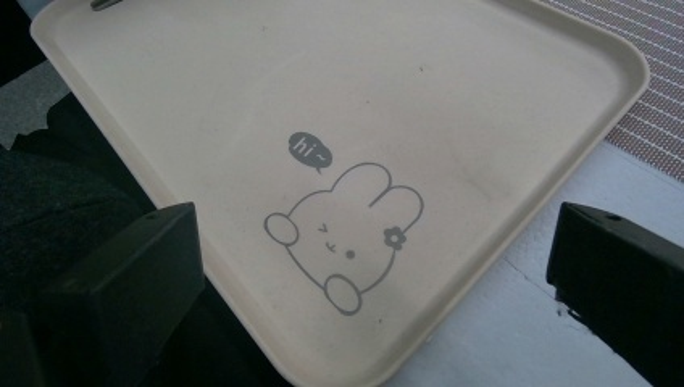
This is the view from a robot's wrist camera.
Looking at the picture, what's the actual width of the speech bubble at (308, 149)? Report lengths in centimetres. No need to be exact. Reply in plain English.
The physical width of the speech bubble at (308, 149) comes out to 2 cm.

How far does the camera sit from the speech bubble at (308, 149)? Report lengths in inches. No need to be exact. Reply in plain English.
The speech bubble at (308, 149) lies at roughly 8 in from the camera.

